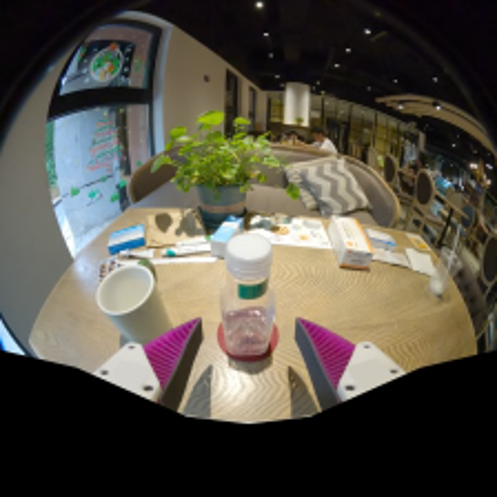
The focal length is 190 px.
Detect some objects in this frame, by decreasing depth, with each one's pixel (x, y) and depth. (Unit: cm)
white cylindrical lamp: [298, 94], 364.5 cm
gray sofa: [271, 196], 124.5 cm
gray chevron pillow: [336, 191], 110.9 cm
white printed paper: [296, 234], 49.7 cm
blue white box: [380, 240], 45.6 cm
brown paper bag: [163, 229], 44.9 cm
blue white box: [234, 225], 43.9 cm
white printed paper: [384, 256], 42.5 cm
blue white box: [134, 236], 41.5 cm
green potted plant: [220, 167], 39.9 cm
white orange box: [351, 247], 36.5 cm
white cup: [129, 296], 24.4 cm
clear plastic bottle: [247, 300], 17.1 cm

